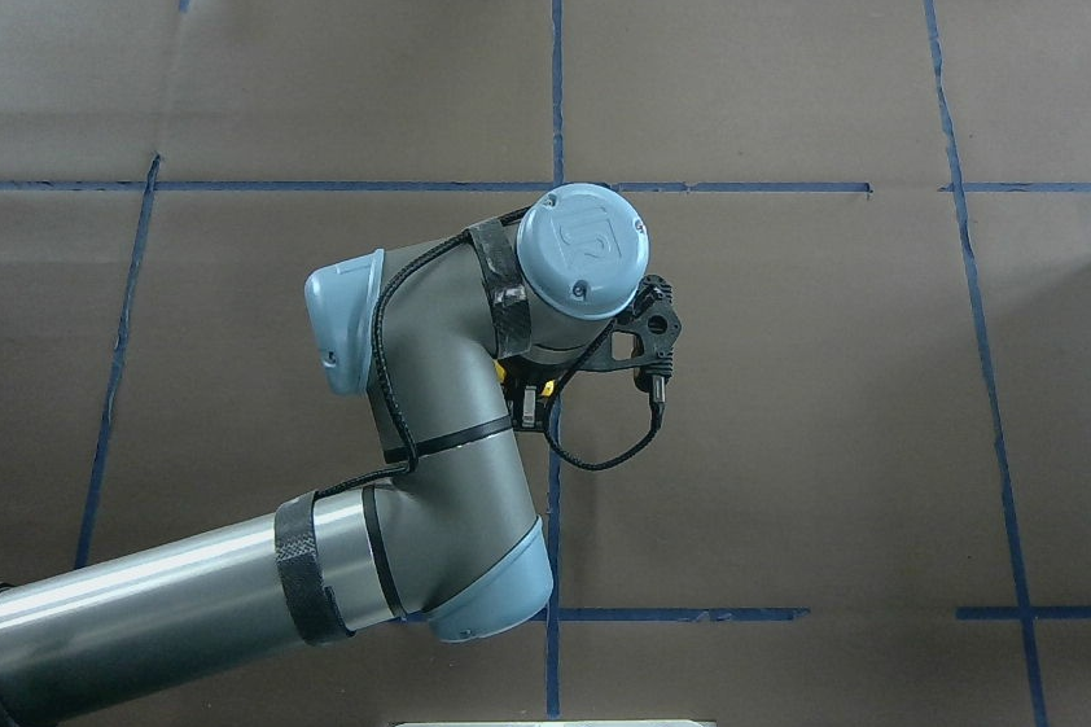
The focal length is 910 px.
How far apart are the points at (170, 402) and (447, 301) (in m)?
0.447
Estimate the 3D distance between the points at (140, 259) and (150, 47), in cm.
24.4
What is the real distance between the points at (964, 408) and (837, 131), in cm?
30.2
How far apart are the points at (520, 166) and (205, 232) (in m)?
0.312
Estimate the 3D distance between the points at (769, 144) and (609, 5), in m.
0.232
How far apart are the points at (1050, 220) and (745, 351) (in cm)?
33.7
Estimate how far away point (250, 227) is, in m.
0.886
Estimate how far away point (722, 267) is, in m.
0.866
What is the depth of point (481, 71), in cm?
94.2
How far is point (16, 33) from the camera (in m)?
0.955
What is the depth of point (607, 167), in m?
0.904
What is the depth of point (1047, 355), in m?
0.837
